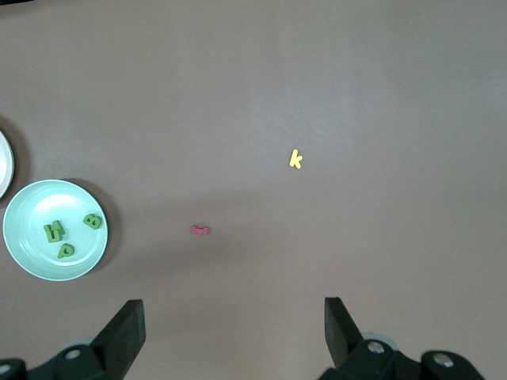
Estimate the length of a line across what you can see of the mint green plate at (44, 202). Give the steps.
Real span: about 19.8 cm
Opposite edges: (55, 180), (55, 280)
Span in pixels = 280 - 180 = 100 px
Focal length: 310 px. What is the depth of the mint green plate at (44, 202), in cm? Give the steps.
Depth = focal length * real span / span in pixels = 310 * 19.8 / 100 = 61.4 cm
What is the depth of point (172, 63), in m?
0.577
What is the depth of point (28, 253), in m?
0.601
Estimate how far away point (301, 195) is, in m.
0.607
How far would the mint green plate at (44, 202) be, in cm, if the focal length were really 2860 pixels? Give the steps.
Depth = focal length * real span / span in pixels = 2860 * 19.8 / 100 = 566.3 cm
